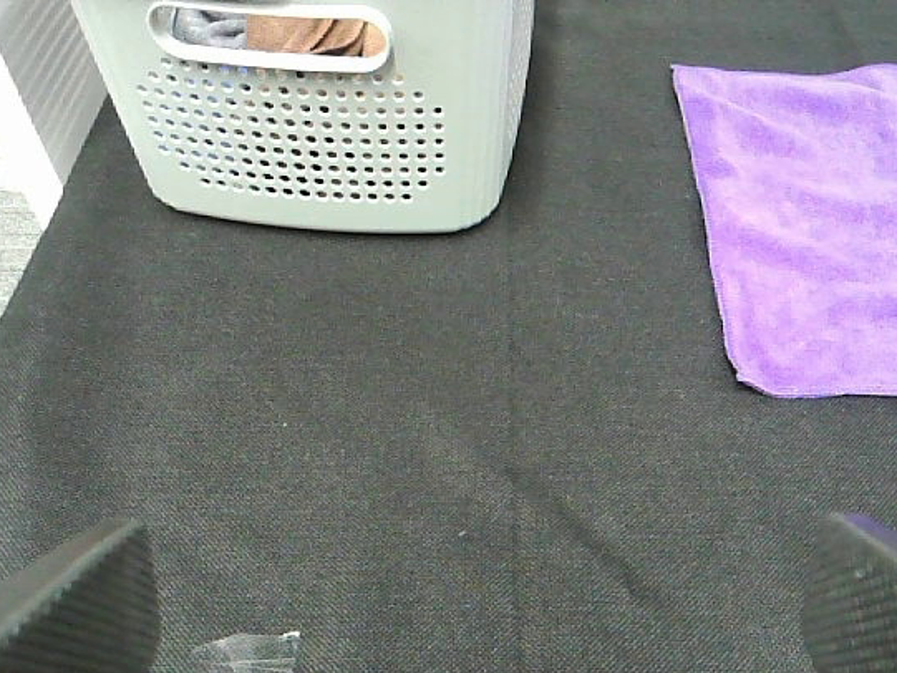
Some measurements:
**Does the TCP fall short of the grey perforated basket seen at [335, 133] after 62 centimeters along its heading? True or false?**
false

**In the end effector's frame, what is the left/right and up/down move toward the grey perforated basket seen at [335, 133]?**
7.6 centimeters to the left / 2.9 centimeters up

